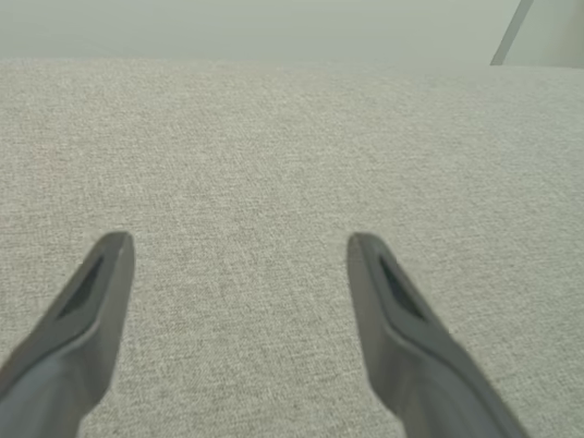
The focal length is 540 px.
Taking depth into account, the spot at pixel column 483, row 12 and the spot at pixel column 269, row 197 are 27.1 inches apart.
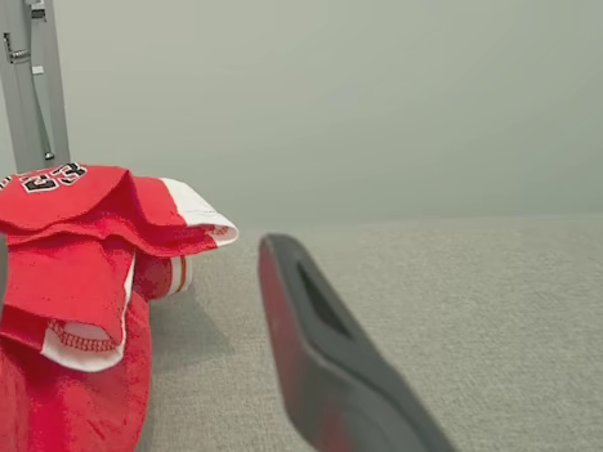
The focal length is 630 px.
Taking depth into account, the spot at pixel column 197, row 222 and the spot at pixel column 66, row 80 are 17.0 inches apart.
